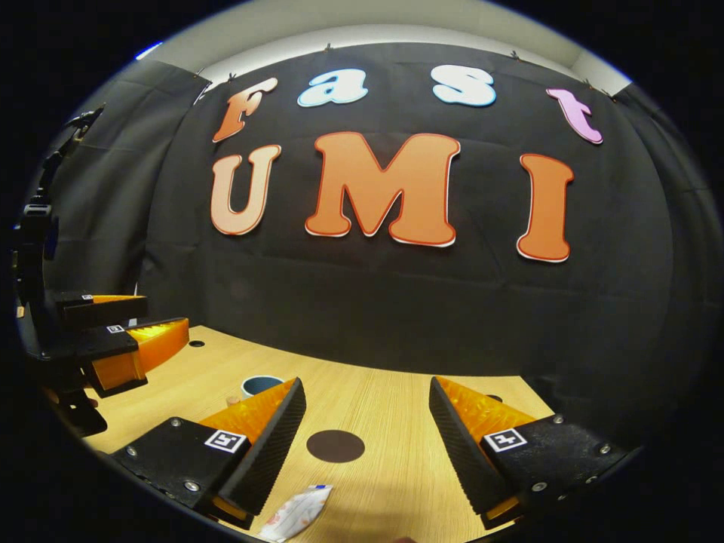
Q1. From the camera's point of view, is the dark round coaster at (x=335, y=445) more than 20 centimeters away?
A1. Yes.

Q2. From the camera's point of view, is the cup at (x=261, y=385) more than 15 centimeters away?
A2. Yes.

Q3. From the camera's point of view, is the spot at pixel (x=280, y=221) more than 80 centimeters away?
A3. No.

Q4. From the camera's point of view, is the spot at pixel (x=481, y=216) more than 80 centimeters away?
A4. No.

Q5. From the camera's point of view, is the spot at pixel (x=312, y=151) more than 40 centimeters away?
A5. Yes.

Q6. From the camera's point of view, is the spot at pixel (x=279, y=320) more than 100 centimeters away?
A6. No.

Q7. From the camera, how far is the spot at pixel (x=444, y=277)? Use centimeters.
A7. 51.9 centimeters.

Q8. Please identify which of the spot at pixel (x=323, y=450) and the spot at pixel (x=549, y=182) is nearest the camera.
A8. The spot at pixel (x=323, y=450).

